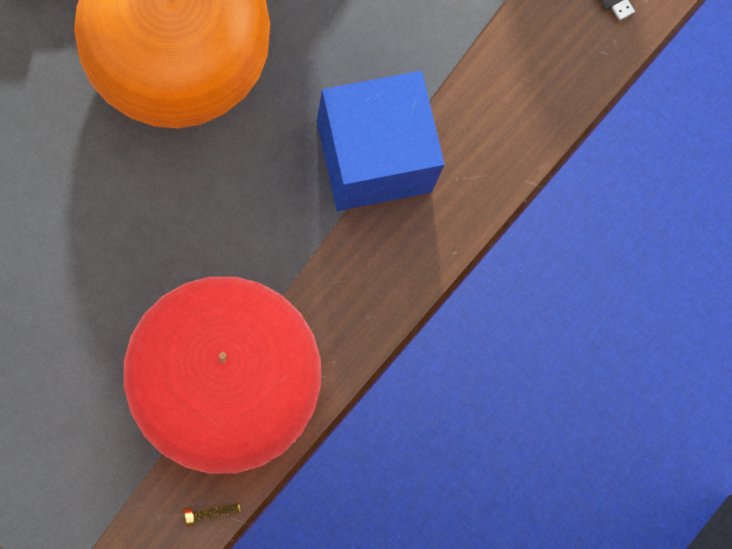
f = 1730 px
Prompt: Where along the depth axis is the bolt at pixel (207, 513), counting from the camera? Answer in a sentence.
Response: I'd say 67.8 cm.

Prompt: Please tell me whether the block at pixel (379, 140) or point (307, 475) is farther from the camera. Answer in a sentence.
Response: That's point (307, 475).

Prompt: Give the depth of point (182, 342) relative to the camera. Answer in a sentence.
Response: It's 62.9 cm away.

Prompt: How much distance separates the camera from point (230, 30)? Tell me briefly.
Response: Roughly 65.8 cm from the viewpoint.

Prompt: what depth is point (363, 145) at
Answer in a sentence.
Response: The camera is 67.5 cm from point (363, 145).

